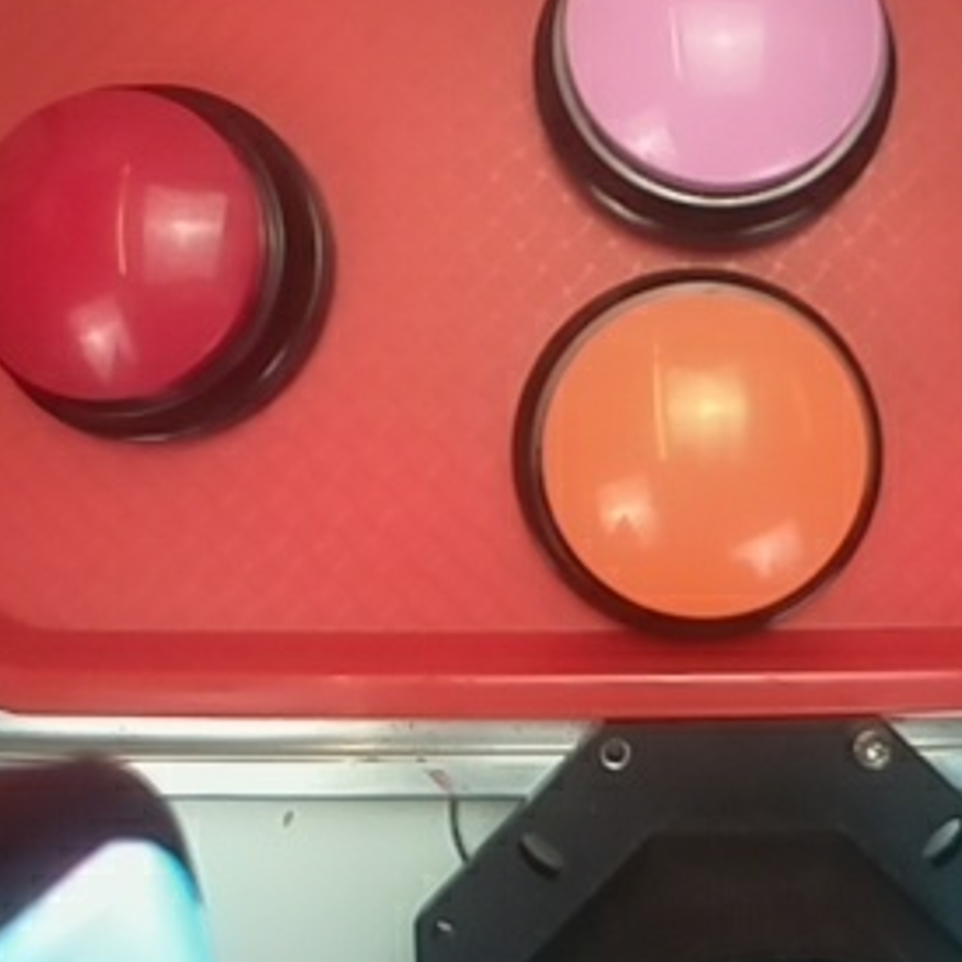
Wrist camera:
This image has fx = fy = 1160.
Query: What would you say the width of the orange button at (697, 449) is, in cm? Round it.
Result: 8 centimetres.
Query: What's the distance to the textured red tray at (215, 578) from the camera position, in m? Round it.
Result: 0.28 metres.
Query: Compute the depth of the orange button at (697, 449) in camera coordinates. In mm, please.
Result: 249 millimetres.
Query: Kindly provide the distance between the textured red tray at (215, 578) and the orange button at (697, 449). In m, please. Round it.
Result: 0.12 metres.
